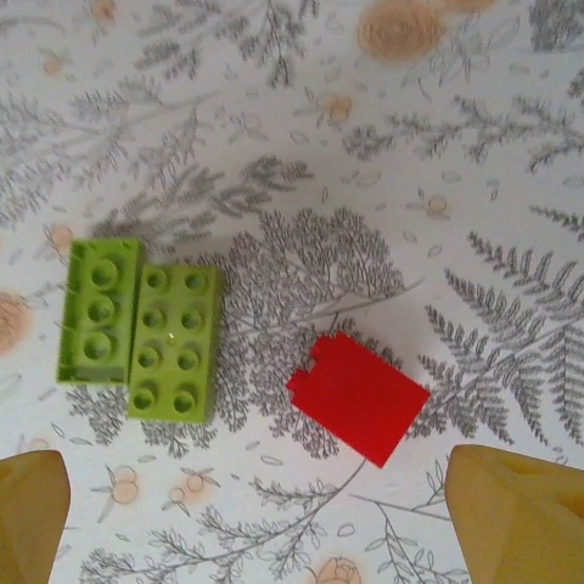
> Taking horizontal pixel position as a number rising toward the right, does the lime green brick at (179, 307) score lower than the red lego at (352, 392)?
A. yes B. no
A
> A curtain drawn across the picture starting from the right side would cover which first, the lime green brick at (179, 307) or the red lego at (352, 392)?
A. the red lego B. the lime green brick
A
